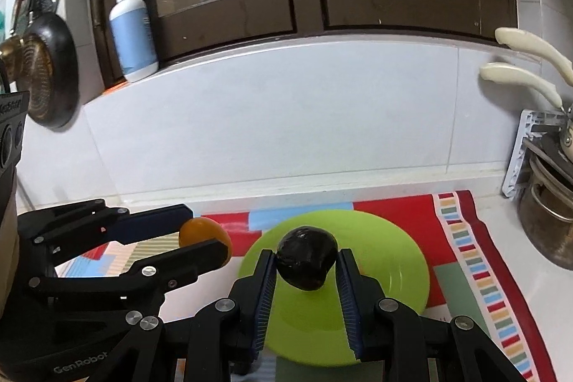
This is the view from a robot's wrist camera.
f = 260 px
Input: If I nudge the orange near <201, 228> away from the dark fruit near <307, 251>, which way does it travel in the photo, right or left?
Output: left
Input: Which is nearer the right edge of the frame, the orange near <201, 228> or the dark fruit near <307, 251>?
Output: the dark fruit
